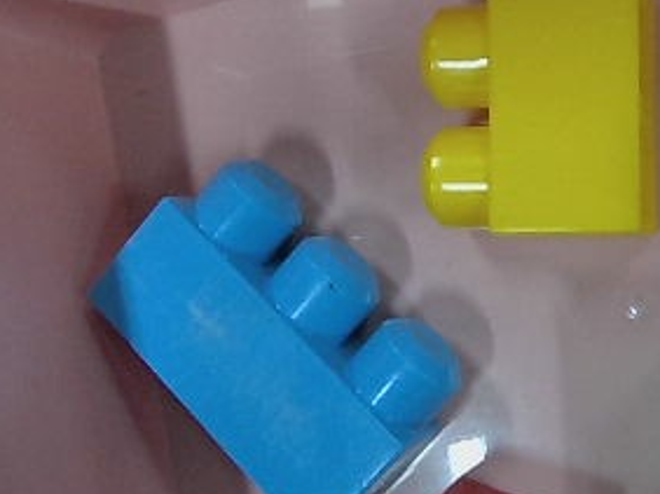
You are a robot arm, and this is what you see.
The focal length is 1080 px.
- From the image, estimate how long the blue block at (x=242, y=331) really is. No need to be exact. Say it as you would aloud.
- ninety-three millimetres
- For a two-finger grasp, how wide is the blue block at (x=242, y=331)? No need to be exact. Say it as you would aloud.
- sixty millimetres
- please estimate depth for the blue block at (x=242, y=331)
No need to be exact. Say it as you would aloud.
- two hundred eighty-four millimetres
